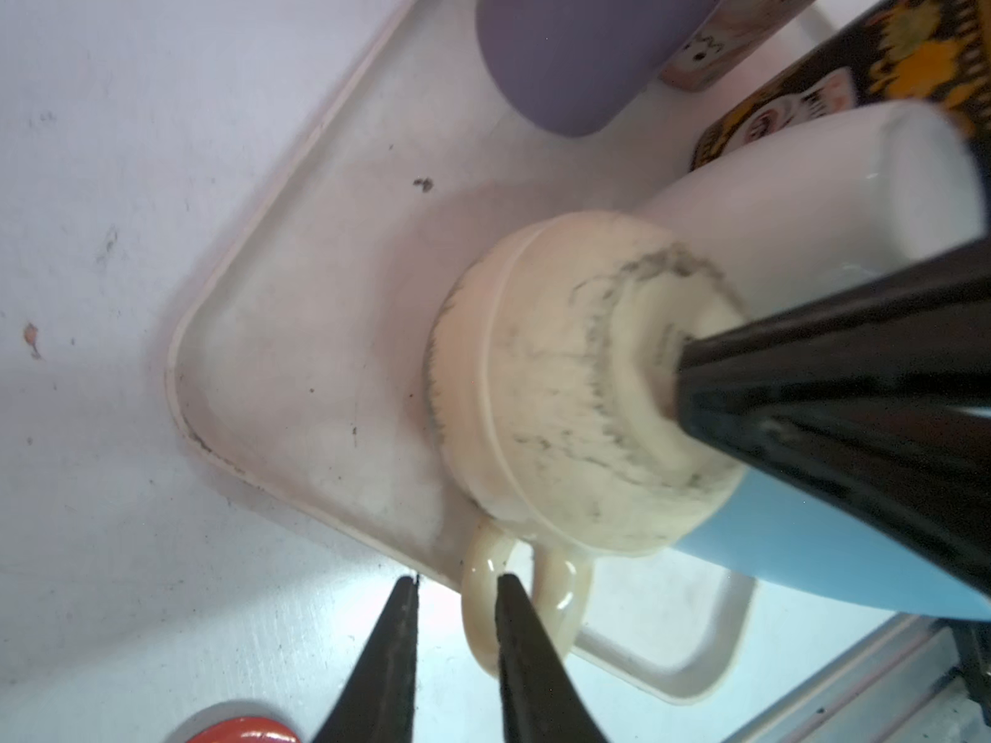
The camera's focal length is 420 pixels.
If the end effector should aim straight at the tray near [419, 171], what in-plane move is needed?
Left by 1.4cm / up by 7.7cm.
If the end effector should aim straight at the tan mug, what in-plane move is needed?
Right by 2.7cm / up by 5.4cm.
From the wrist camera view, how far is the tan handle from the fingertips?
About 3.3cm.
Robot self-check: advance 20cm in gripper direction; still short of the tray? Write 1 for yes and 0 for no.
0
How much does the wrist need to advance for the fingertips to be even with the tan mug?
About 2.9cm.
